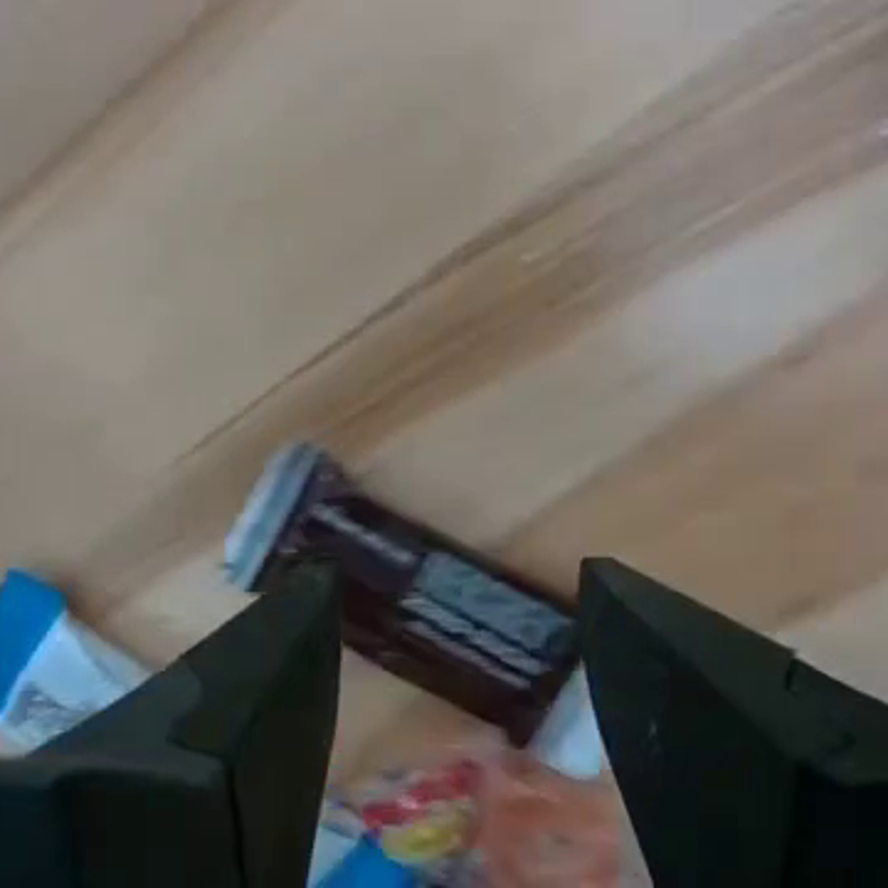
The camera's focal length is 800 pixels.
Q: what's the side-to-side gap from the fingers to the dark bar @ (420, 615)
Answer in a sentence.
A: I'd say 0.2in left.
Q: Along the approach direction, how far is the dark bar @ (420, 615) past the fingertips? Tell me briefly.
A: 1.0in forward.
